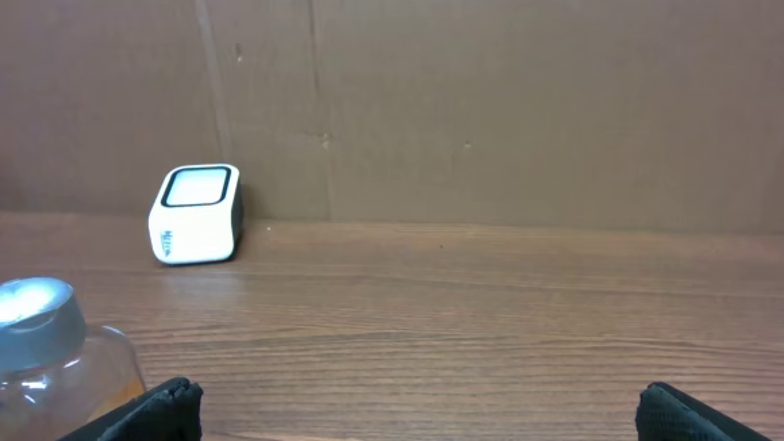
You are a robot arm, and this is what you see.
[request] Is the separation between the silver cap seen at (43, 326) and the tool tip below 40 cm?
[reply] Yes.
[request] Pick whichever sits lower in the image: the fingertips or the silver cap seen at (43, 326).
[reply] The fingertips.
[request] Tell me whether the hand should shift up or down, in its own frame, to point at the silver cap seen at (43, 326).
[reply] Down.
